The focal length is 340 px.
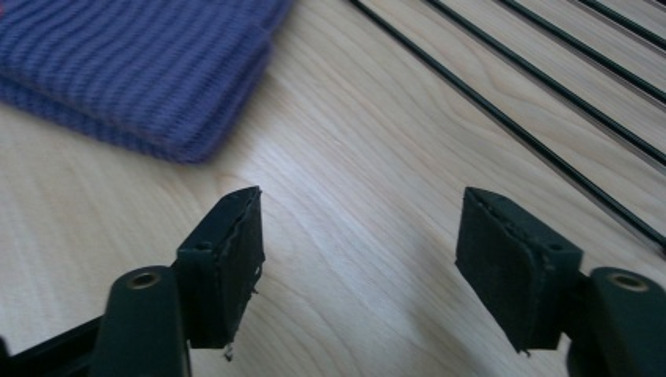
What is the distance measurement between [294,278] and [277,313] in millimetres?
13

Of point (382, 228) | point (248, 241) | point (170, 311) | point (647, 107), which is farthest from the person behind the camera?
point (647, 107)

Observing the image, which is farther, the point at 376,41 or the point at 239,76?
the point at 376,41

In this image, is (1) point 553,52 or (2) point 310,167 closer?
(2) point 310,167

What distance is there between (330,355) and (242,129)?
9.5cm

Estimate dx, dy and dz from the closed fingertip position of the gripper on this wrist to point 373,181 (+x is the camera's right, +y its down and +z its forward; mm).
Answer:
(7, -9, 23)

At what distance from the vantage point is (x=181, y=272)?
0.066 meters

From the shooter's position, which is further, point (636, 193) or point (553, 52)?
point (553, 52)

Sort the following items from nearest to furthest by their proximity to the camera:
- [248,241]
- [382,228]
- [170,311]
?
[170,311] → [248,241] → [382,228]

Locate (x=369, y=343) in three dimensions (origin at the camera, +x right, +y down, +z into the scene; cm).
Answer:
(1.2, 5.0, 11.0)

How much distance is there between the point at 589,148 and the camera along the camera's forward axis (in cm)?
14.1

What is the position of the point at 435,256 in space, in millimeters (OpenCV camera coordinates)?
(37, 25, 122)

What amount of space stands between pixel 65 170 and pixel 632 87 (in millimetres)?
249

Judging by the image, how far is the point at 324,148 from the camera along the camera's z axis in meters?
0.141

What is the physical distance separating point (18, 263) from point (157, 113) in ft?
0.245

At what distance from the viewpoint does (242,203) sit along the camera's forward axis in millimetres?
86

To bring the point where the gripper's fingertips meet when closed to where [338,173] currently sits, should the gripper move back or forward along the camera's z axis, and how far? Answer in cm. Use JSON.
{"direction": "forward", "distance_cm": 2.4}

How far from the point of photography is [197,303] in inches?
2.63

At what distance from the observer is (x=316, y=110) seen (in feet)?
0.490

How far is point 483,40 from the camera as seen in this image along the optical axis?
0.167 meters

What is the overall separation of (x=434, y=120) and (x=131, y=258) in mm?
131

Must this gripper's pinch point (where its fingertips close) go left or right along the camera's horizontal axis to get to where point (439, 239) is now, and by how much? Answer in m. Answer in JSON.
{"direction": "right", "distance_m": 0.030}

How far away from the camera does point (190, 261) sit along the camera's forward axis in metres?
0.065

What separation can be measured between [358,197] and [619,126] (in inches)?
4.51

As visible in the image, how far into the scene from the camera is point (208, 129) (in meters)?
0.123

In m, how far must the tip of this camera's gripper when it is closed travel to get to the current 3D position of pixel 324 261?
0.025

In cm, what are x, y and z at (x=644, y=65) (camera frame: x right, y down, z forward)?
(14.6, -5.8, 15.9)
